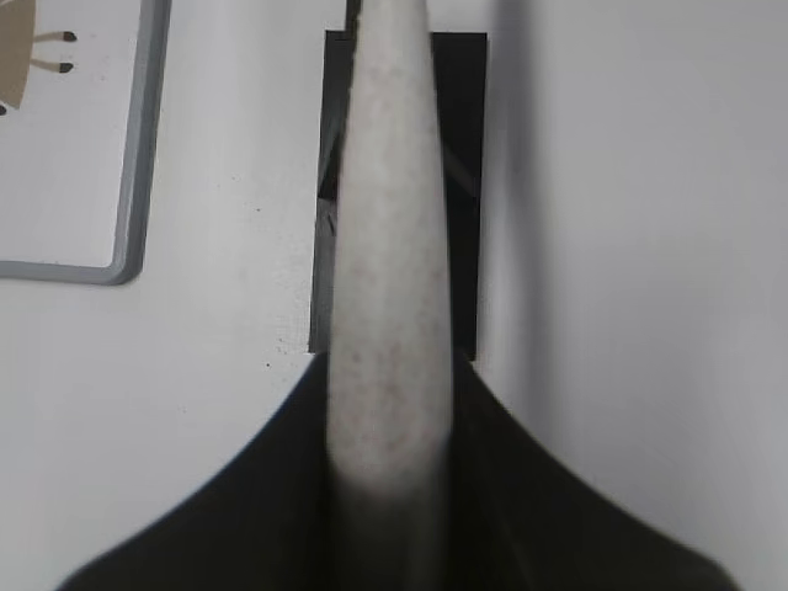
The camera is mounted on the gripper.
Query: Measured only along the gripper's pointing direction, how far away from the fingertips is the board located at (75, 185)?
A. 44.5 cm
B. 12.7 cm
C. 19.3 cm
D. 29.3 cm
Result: C
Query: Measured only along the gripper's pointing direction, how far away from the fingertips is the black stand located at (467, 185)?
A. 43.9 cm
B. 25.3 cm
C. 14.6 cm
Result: C
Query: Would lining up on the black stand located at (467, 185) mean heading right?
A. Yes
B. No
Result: A
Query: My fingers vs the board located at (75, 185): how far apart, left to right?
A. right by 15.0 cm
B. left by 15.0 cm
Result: B
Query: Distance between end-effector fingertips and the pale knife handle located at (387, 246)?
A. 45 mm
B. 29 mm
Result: A
